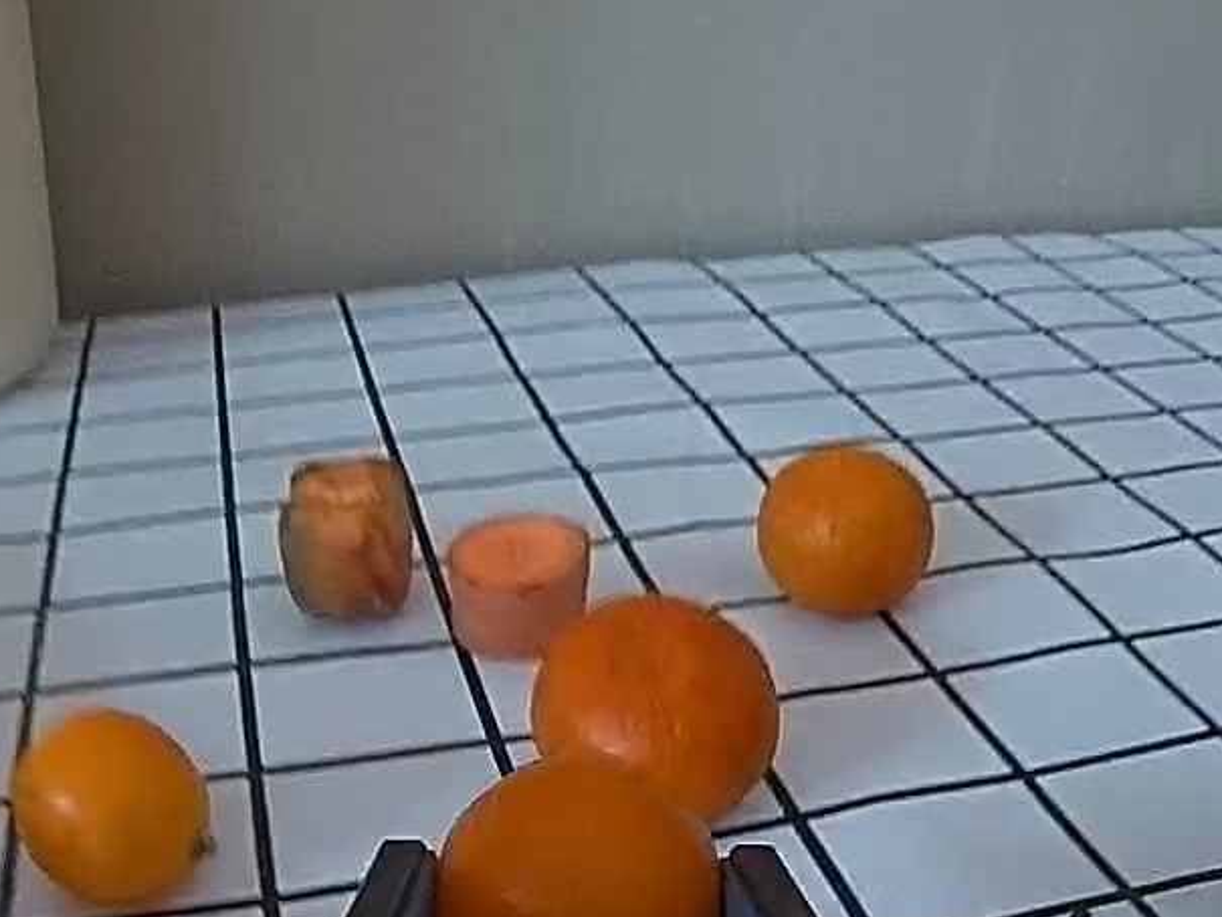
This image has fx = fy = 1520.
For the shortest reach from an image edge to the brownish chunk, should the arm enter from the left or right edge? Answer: left
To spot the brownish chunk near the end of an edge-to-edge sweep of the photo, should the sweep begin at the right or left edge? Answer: right
